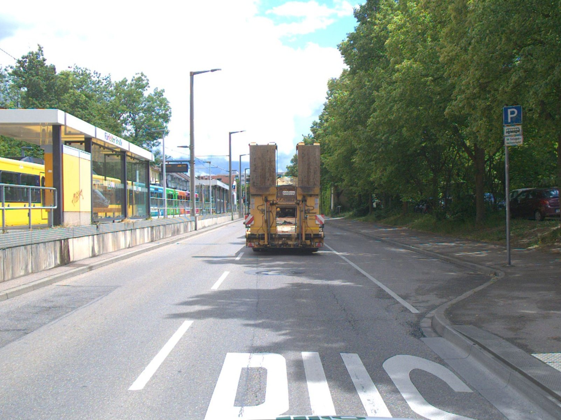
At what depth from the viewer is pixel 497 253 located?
17113mm

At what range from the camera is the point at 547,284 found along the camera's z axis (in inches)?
402

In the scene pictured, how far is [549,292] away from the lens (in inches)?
364

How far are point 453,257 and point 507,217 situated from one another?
12585mm

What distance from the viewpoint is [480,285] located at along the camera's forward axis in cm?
1130

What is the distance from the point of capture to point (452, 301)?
372 inches

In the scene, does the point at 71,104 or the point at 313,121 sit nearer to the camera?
the point at 71,104

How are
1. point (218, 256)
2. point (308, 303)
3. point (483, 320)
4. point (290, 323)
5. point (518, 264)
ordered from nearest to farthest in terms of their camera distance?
point (483, 320)
point (290, 323)
point (308, 303)
point (518, 264)
point (218, 256)

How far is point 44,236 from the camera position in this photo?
12.4 m

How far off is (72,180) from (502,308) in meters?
10.7

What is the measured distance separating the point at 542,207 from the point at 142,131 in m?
51.7

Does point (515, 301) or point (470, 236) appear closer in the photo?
point (515, 301)

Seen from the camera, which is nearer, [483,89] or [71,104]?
[483,89]

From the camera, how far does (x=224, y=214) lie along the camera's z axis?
5368 cm

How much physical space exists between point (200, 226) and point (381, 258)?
2144 cm

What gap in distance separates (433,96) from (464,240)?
24.7 feet

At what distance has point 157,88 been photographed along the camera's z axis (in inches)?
2752

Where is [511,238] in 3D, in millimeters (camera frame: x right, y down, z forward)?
(8474, 1019, 20644)

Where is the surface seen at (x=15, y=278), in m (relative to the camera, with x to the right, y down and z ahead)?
(-5.08, 1.25, 10.97)

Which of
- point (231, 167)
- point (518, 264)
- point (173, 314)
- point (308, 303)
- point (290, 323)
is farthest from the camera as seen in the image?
point (231, 167)

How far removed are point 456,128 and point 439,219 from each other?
7135mm

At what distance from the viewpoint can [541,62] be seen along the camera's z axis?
36.7ft

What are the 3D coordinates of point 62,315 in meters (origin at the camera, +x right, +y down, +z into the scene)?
(-3.13, 1.45, 8.22)
